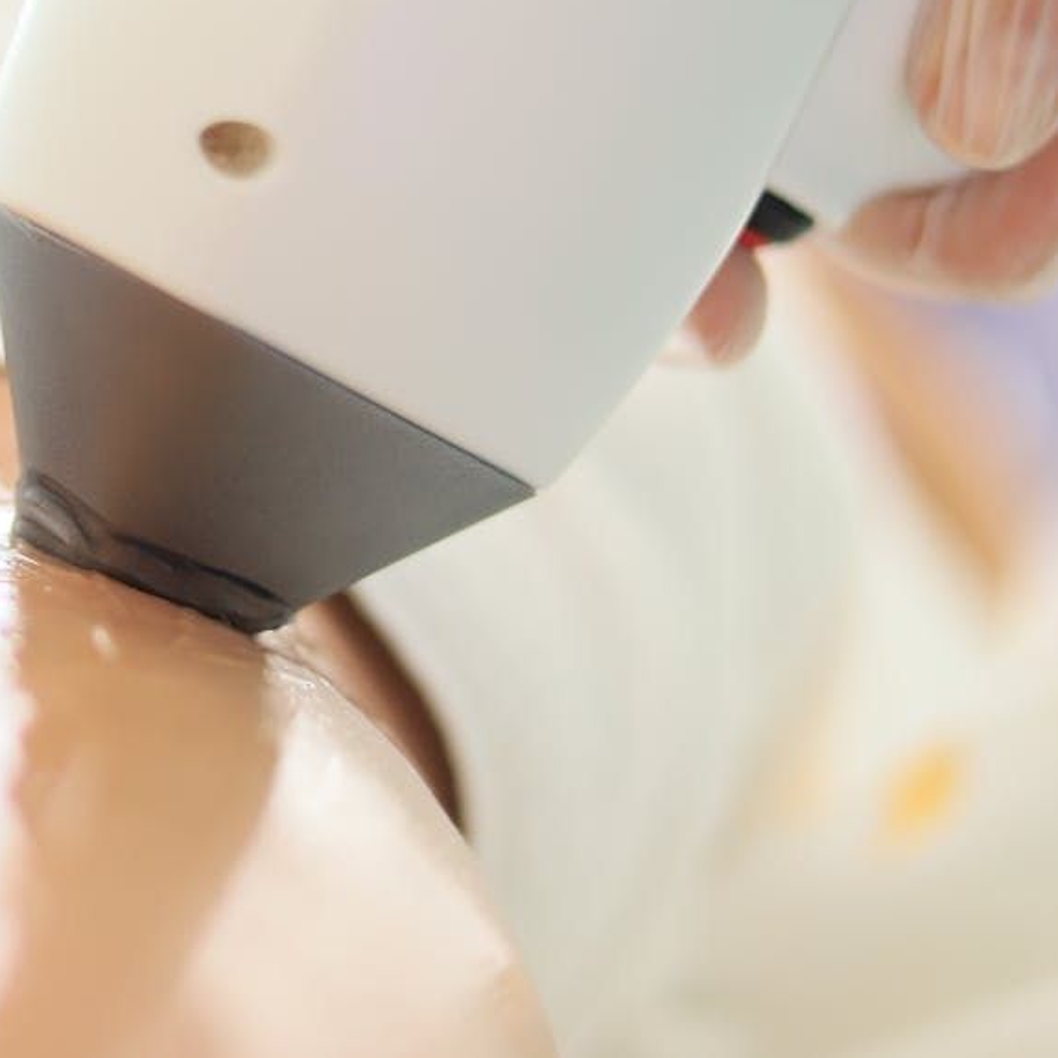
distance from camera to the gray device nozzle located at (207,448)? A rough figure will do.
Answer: 13 in
